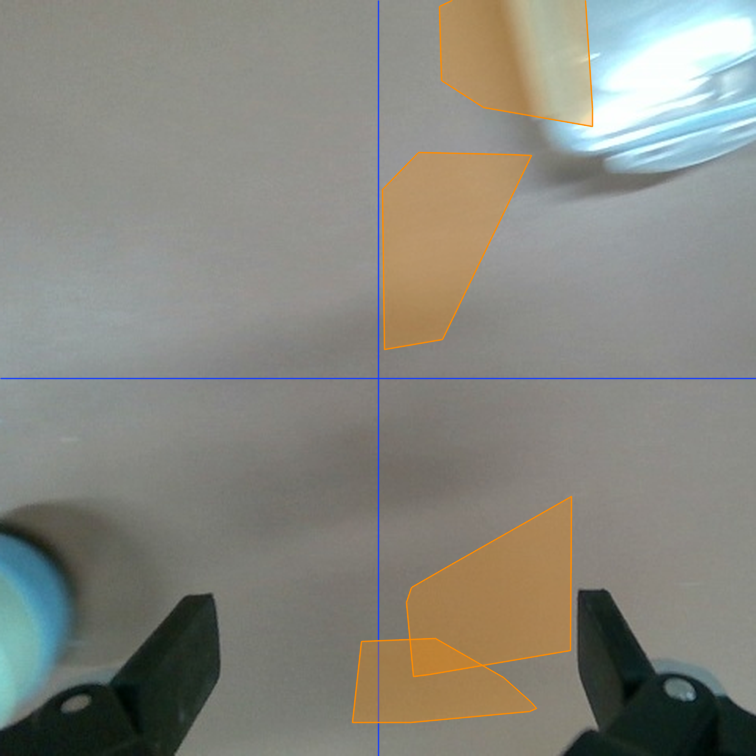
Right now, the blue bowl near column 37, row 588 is 374 mm from the gripper tips.
